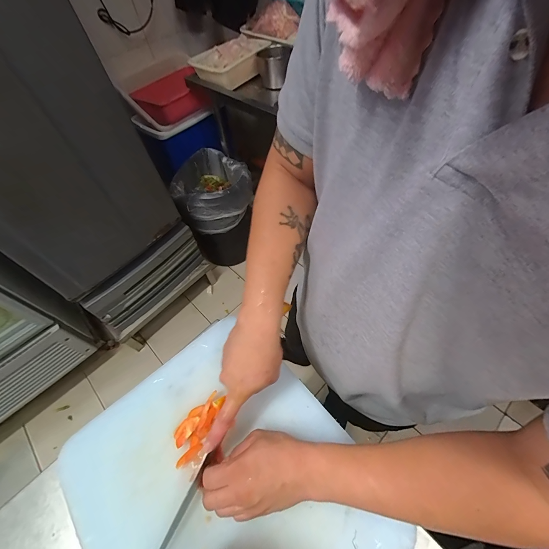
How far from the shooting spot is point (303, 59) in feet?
0.83

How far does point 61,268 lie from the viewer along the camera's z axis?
89.1cm

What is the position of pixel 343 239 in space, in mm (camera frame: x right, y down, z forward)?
(70, -36, 276)

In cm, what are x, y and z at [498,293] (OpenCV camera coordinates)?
(14.7, 1.3, 17.9)

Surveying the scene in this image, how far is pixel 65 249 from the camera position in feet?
2.83

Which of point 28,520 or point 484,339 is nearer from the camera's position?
point 484,339

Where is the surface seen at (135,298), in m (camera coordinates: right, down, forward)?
(-0.613, 0.104, 1.199)

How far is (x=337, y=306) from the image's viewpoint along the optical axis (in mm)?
323

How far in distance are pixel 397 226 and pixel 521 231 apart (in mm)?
73

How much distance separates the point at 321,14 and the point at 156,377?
49.8cm

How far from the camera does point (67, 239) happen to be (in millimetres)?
846

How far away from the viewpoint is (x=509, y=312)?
17.7 cm

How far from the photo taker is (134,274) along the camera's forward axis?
1125mm

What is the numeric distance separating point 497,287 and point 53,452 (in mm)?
1608

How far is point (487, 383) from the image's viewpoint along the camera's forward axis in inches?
9.70

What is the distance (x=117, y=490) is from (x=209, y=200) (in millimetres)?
1035

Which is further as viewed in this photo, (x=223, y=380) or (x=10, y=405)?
(x=10, y=405)

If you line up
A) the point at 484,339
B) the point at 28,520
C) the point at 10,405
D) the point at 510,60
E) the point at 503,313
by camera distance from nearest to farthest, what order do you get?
1. the point at 510,60
2. the point at 503,313
3. the point at 484,339
4. the point at 28,520
5. the point at 10,405

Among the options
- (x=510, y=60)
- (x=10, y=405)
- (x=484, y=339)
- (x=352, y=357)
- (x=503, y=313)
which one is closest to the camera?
(x=510, y=60)

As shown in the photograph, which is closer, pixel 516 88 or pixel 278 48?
pixel 516 88

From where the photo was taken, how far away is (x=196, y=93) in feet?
4.04

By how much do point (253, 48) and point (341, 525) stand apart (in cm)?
145.2

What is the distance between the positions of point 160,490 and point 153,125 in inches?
57.04
